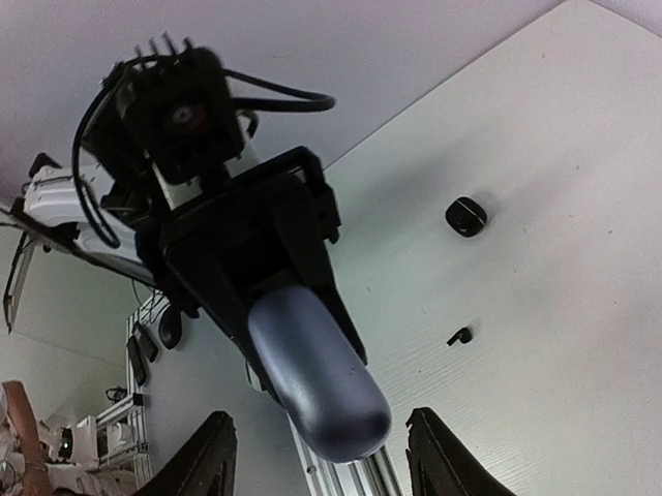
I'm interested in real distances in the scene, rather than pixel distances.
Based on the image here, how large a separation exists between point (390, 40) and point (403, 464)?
0.598 metres

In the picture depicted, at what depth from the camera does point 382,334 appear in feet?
1.484

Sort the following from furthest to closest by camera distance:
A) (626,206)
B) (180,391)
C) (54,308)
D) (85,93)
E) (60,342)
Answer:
(60,342), (54,308), (180,391), (85,93), (626,206)

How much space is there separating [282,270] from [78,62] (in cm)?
46.6

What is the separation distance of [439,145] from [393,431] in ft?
1.364

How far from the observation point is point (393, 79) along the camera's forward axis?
0.543m

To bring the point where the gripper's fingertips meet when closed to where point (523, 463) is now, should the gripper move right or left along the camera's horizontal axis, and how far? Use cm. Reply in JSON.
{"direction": "right", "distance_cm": 21.0}

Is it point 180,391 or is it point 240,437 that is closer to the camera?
point 240,437

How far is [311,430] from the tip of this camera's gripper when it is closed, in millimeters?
3

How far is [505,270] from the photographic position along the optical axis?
1.271ft

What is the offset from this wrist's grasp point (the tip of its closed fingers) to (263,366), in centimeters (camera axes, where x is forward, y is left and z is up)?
(2.7, 2.1, 1.1)

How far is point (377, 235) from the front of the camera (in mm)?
523

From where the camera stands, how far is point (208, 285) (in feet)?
0.450

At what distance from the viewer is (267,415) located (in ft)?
1.625

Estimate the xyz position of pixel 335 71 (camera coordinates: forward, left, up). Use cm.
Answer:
(51.2, -1.9, 27.8)

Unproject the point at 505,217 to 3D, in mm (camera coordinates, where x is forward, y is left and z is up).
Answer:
(412, -231, 40)

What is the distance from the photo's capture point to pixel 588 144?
369 millimetres

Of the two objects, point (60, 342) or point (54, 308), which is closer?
point (54, 308)

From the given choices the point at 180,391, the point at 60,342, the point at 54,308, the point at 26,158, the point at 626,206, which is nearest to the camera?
the point at 626,206

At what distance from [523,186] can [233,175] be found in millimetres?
383

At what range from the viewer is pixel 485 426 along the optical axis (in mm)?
328

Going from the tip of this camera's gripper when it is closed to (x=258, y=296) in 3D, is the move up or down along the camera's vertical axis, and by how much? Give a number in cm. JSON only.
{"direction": "up", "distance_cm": 2.7}

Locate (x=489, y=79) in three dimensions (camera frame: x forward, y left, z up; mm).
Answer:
(506, -279, 285)

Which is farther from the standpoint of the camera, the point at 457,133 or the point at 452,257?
the point at 457,133

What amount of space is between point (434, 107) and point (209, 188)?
49.8 cm

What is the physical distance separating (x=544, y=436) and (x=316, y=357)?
1.099 feet

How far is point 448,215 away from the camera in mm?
441
